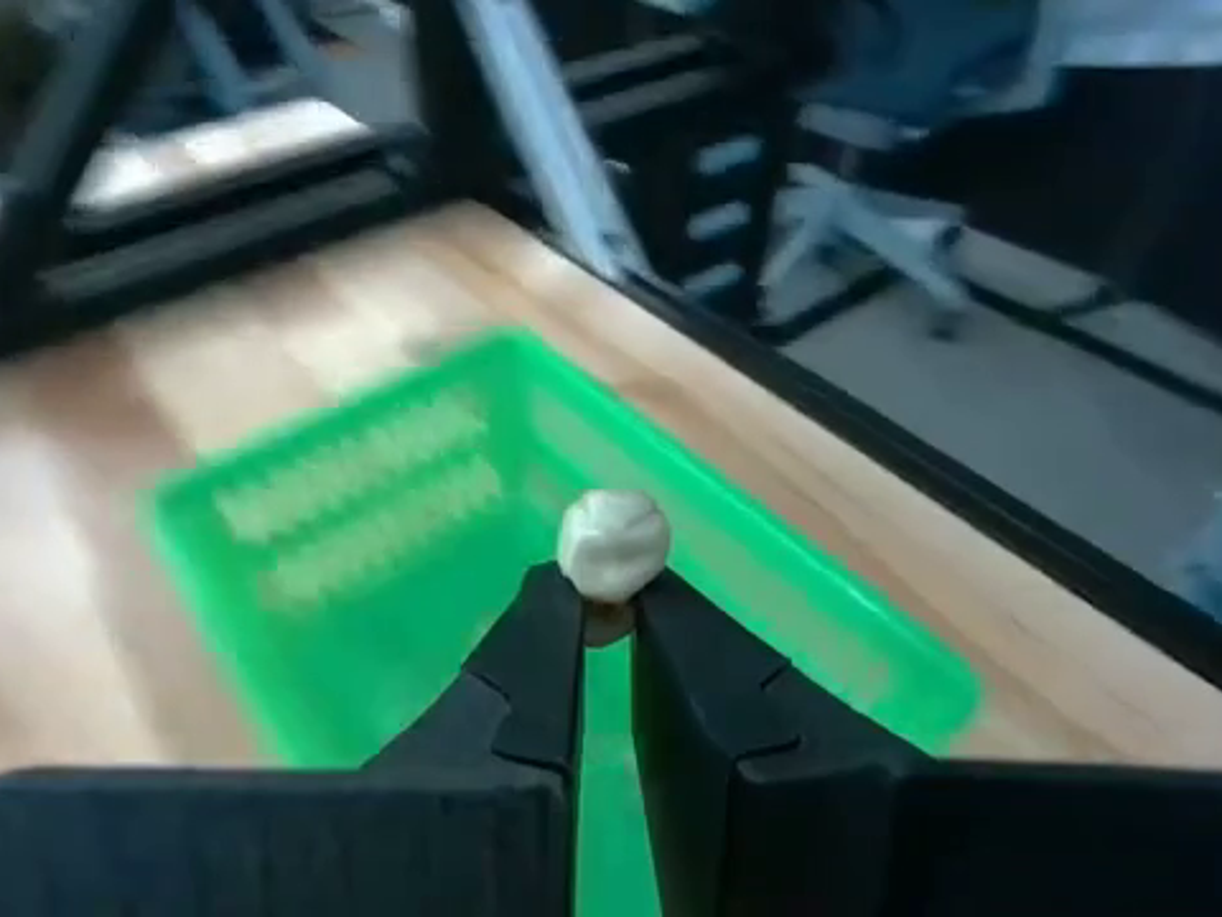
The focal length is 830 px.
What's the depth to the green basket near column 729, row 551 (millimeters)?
Close to 193 millimeters.
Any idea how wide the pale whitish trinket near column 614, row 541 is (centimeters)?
Around 1.3 centimeters, I'd say.
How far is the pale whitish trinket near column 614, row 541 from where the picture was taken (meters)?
Roughly 0.097 meters.
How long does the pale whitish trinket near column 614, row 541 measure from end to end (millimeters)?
It's 19 millimeters long.
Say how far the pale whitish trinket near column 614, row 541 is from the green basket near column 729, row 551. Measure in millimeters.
I'd say 104 millimeters.
